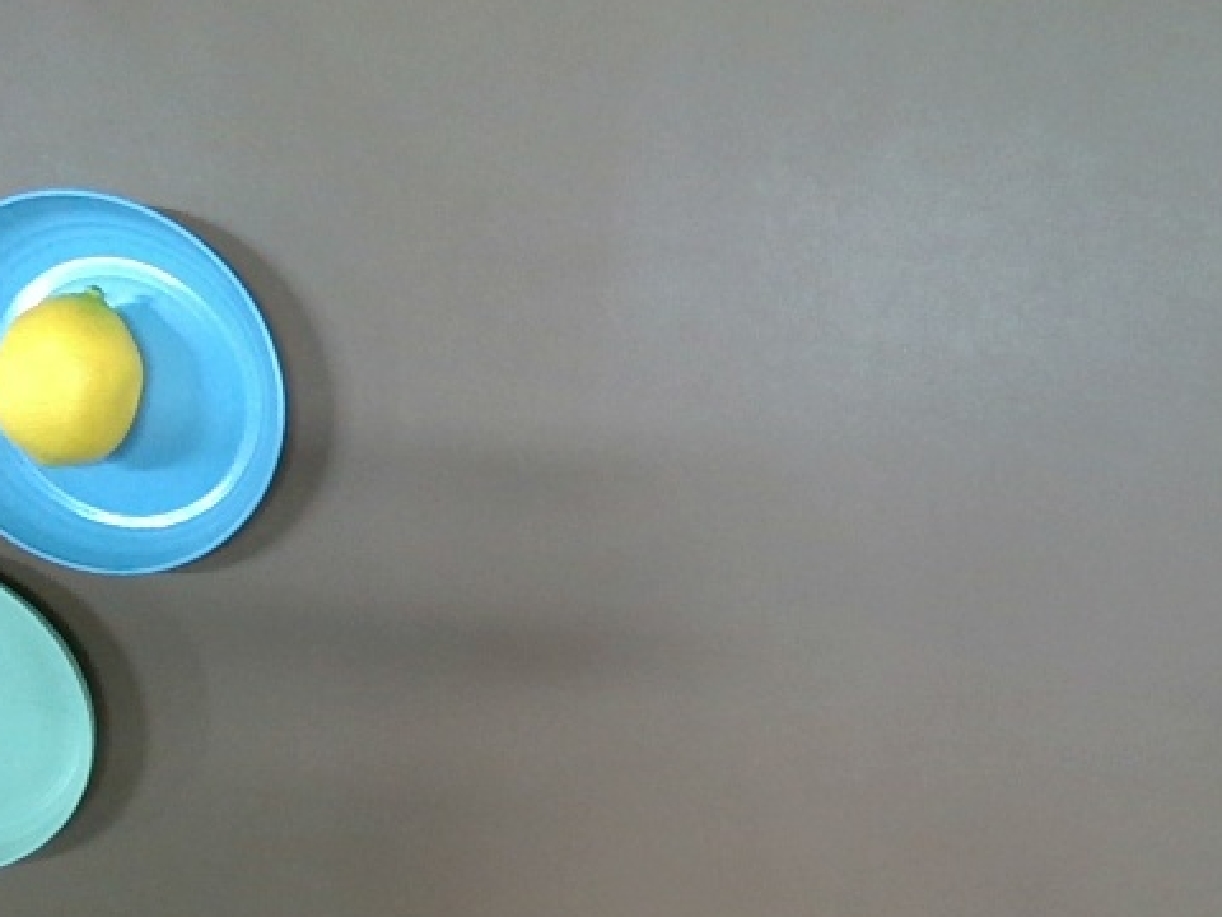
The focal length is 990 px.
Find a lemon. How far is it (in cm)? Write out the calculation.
Pixel: (67, 380)
Edge pixels: (66, 296), (66, 464)
Apparent span = 464 − 296 = 168 px
Actual span ≈ 8.3 cm
Depth = focal length × actual span ÷ apparent span = 990 × 8.3 ÷ 168 = 48.9 cm
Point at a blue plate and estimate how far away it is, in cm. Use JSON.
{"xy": [215, 480], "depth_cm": 54.1}
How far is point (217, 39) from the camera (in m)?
0.496
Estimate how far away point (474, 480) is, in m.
0.550
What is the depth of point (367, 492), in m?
0.553
